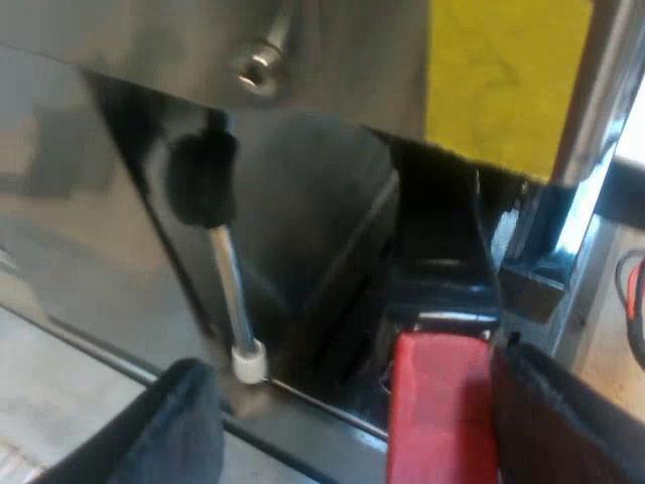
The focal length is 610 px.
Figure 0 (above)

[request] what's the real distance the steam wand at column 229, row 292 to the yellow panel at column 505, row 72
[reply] 150 millimetres
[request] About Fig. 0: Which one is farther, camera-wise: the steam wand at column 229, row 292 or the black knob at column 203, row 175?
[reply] the steam wand
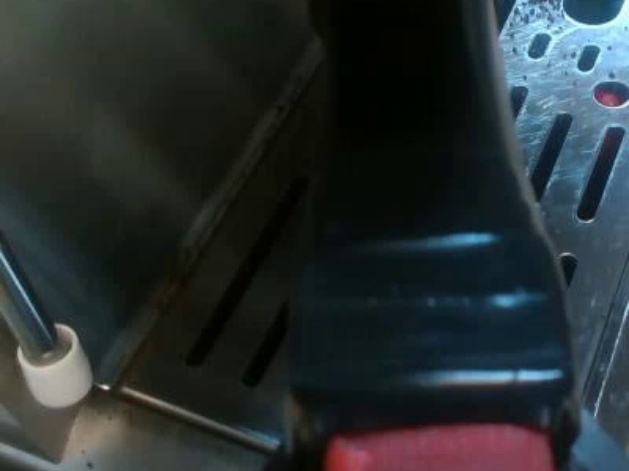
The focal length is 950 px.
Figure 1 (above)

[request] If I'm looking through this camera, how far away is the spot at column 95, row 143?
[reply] 216 millimetres
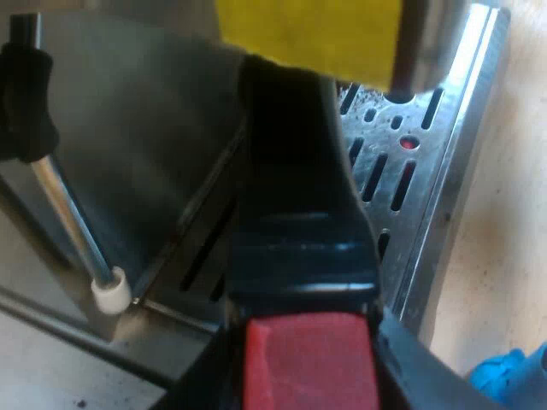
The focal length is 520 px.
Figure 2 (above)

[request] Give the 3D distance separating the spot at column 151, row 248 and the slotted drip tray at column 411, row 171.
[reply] 143 millimetres
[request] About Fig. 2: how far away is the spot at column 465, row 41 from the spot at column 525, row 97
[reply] 84 millimetres
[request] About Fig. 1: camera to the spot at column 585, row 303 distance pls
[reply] 243 millimetres
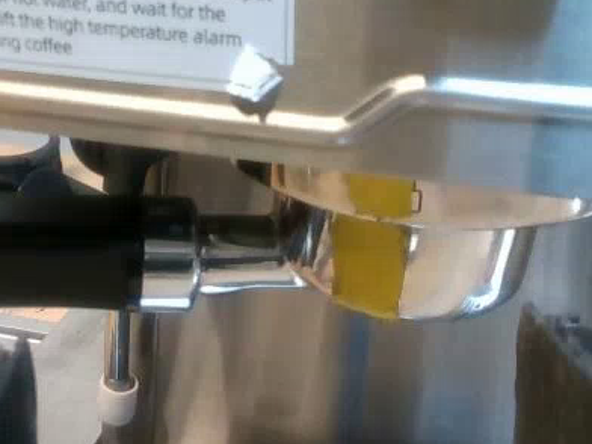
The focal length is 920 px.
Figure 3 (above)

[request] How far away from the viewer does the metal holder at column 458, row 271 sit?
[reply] 188 millimetres
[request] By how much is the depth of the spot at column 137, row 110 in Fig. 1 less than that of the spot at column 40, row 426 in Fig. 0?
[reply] 50 millimetres
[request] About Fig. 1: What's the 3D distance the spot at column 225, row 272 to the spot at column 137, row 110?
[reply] 54 millimetres
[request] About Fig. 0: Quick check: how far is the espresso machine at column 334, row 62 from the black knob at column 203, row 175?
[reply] 73 millimetres
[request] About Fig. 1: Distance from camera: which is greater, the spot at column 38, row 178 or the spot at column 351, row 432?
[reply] the spot at column 38, row 178
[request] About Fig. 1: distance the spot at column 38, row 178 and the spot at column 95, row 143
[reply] 19 millimetres
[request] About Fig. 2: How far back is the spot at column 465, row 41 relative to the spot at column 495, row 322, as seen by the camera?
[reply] 55 millimetres
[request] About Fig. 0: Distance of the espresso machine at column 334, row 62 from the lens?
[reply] 121 millimetres
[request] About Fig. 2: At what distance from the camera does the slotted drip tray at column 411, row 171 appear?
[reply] 282 millimetres
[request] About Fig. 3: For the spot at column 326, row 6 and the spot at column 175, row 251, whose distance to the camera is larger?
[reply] the spot at column 175, row 251
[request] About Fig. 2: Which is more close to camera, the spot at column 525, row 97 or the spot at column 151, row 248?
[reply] the spot at column 151, row 248
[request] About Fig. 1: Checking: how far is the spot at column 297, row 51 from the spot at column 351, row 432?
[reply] 219 millimetres
